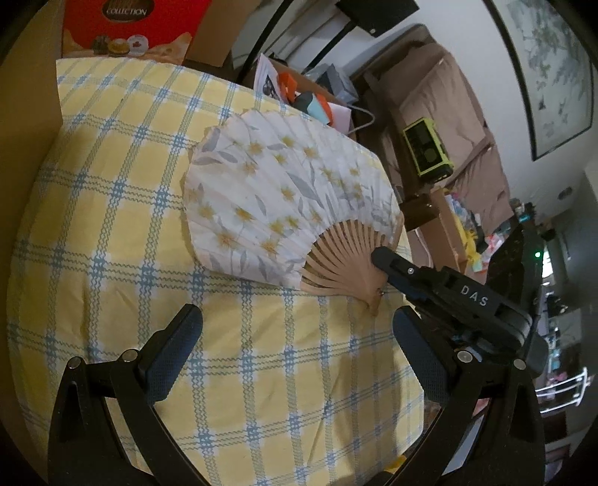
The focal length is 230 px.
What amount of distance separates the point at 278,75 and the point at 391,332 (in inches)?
24.36

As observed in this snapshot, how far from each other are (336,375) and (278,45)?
100.4 cm

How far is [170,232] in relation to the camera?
13.0 cm

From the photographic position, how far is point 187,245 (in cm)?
13.5

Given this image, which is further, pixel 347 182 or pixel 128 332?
pixel 347 182

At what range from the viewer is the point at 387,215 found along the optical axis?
280 millimetres

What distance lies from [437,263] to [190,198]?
32.13 inches

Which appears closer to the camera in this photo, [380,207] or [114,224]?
[114,224]

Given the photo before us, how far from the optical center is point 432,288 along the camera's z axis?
12.8 centimetres

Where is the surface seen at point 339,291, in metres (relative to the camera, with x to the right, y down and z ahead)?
(0.036, 0.041, 0.195)

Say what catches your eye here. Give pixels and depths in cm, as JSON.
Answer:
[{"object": "bench", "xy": [112, 209], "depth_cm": 11.0}, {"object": "paper fan", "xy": [288, 209], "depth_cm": 18.4}]

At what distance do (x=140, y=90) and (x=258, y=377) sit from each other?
0.249 metres

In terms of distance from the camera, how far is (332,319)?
18.3cm

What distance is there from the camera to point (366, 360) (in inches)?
7.53

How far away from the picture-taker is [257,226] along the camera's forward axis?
165 millimetres

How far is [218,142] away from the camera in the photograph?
167mm

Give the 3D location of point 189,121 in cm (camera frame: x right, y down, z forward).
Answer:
(-9.0, -10.2, 15.9)

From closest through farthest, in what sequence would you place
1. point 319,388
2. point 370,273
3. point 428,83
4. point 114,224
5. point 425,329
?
point 425,329 → point 114,224 → point 319,388 → point 370,273 → point 428,83
